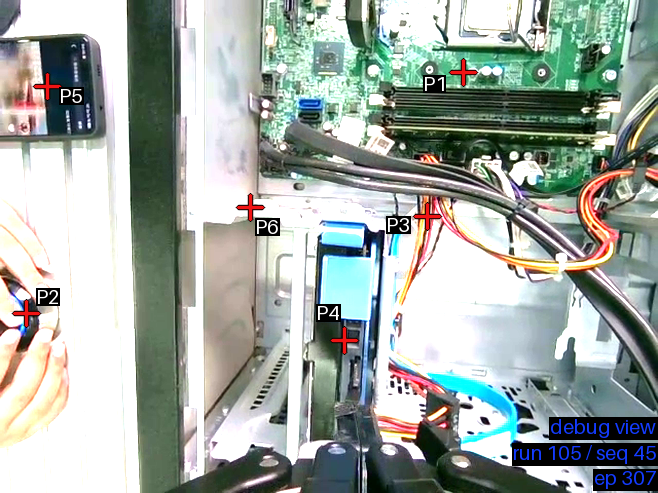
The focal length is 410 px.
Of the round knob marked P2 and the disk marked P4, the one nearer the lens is the disk.
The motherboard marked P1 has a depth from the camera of 278 mm.
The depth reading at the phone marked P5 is 320 mm.
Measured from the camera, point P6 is 166 mm away.
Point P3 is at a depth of 242 mm.
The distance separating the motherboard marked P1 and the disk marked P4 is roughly 209 mm.
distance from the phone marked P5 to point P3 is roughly 314 mm
